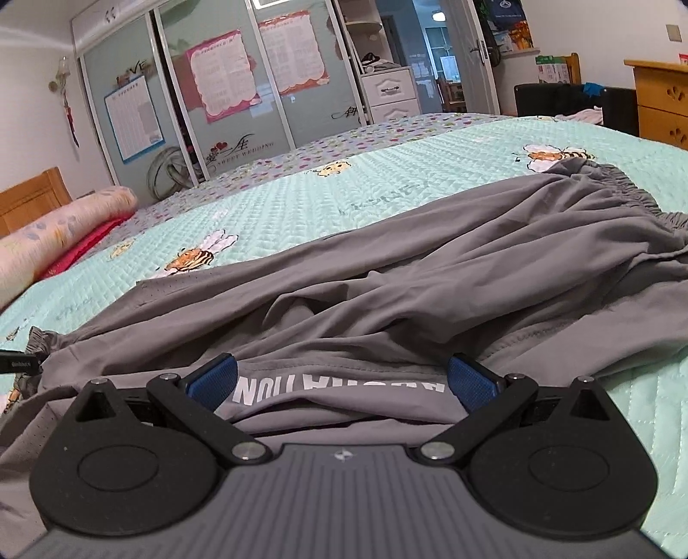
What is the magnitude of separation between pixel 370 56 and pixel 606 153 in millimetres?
2339

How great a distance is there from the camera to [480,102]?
7.694 feet

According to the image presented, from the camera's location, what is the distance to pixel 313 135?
2.181 m

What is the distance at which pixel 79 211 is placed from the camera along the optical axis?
102.3 cm

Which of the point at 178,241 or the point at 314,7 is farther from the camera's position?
the point at 314,7

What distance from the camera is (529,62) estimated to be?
171.4cm

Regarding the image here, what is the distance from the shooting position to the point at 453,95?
370.4cm

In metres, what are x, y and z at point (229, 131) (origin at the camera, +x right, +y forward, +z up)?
(-0.864, 2.058, 1.112)

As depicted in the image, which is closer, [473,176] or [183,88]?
[473,176]

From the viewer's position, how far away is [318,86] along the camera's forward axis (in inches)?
79.00

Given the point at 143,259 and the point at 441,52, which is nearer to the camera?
the point at 143,259

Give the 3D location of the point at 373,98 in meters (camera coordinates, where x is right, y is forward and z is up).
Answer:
(0.192, 2.061, 1.342)

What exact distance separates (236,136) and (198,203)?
150.0cm

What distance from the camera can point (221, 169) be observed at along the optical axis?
7.178 ft

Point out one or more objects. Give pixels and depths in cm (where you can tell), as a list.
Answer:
- elastic waistband (618,189)
- cuff (40,339)
- wooden dresser (662,99)
- red cloth (82,249): 101.1 cm
- rolled floral blanket (51,231)
- mint quilted bedspread (301,194)

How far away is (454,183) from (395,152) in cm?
32.5

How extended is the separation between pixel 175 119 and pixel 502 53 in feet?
8.814

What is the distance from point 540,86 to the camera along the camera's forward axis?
4.035ft
